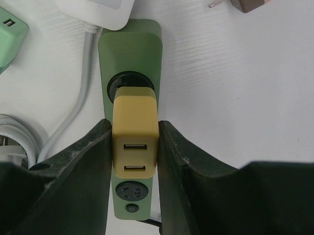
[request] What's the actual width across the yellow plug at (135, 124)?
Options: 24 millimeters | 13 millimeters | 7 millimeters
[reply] 24 millimeters
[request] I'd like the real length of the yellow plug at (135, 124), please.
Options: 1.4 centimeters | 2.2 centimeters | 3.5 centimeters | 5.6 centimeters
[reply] 5.6 centimeters
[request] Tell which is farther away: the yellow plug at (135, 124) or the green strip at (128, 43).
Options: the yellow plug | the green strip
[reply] the green strip
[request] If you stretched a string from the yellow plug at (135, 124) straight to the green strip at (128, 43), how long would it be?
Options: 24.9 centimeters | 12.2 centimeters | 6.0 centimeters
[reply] 6.0 centimeters
